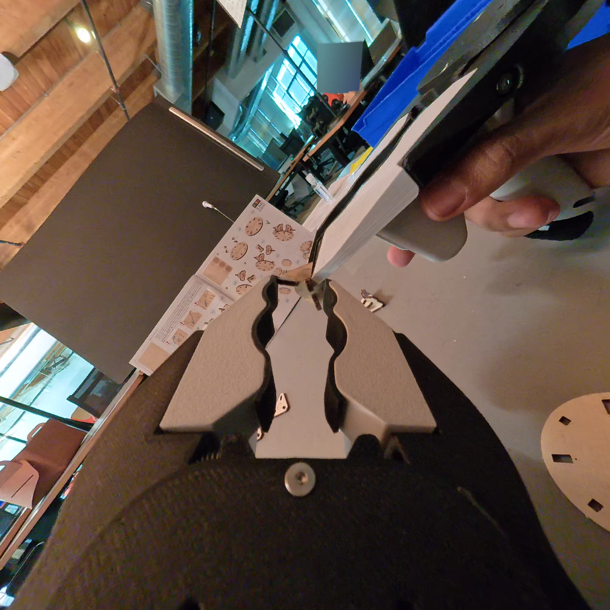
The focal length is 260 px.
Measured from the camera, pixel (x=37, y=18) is 2.23 metres away.
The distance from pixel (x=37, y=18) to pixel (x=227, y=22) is 3.91 metres.
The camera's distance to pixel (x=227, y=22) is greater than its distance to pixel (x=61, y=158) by 0.83 metres.
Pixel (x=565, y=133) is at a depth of 0.10 metres.
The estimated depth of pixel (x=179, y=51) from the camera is 3.37 metres.
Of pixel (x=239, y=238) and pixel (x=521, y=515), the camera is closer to pixel (x=521, y=515).
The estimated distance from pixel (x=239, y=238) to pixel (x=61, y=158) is 5.53 metres.
